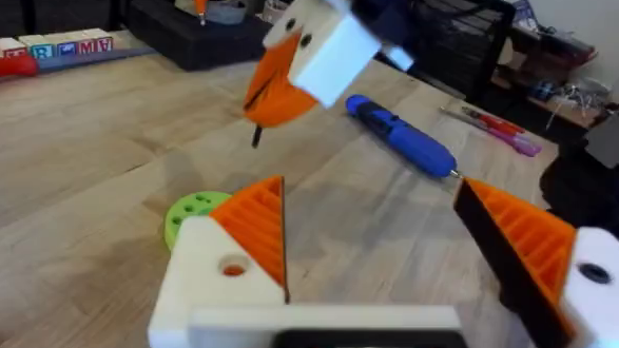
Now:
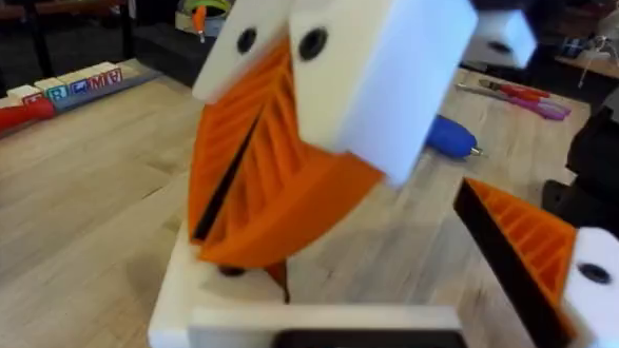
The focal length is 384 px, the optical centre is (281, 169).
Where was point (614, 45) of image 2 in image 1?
[581, 95]
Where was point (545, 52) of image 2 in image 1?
[522, 91]
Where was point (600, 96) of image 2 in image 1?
[563, 140]
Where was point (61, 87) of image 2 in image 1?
[47, 45]
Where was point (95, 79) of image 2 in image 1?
[84, 44]
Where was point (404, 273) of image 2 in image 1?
[378, 281]
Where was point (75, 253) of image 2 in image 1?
[45, 219]
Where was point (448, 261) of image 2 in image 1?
[420, 274]
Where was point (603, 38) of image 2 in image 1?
[573, 87]
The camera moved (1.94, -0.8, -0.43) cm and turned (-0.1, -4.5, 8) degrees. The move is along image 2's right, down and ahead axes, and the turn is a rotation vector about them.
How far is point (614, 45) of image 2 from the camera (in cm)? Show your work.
Match in image 1: (581, 95)
Lens distortion: small
With the camera's turn undone = (581, 95) rotated by (0.1, 4.5, -8) degrees = (618, 43)
Disparity in x = 618 - 614 = 4 px, too small to triangulate
Depth by eye ≈ 156.4 cm
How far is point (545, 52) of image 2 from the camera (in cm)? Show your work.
Match in image 1: (522, 91)
Lens distortion: small
With the camera's turn undone = (522, 91) rotated by (0.1, 4.5, -8) degrees = (552, 49)
Disparity in x = 552 - 545 = 7 px, too small to triangulate
Depth by eye ≈ 163.5 cm
